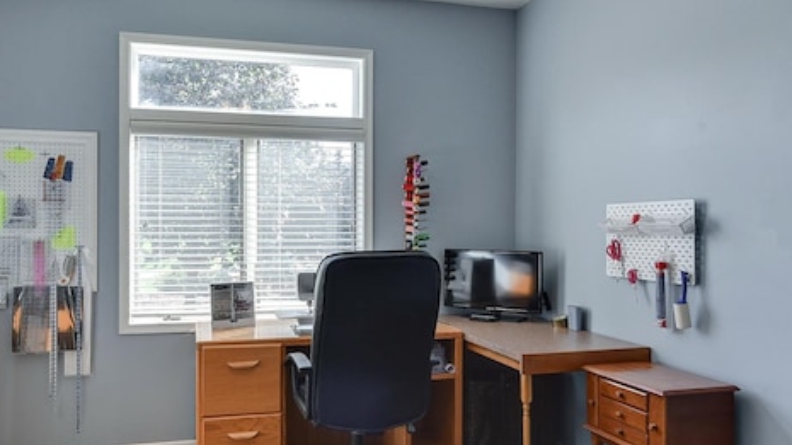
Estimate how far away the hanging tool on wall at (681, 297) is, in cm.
243.6
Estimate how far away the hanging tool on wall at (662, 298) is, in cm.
252.9
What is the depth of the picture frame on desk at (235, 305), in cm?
316.0
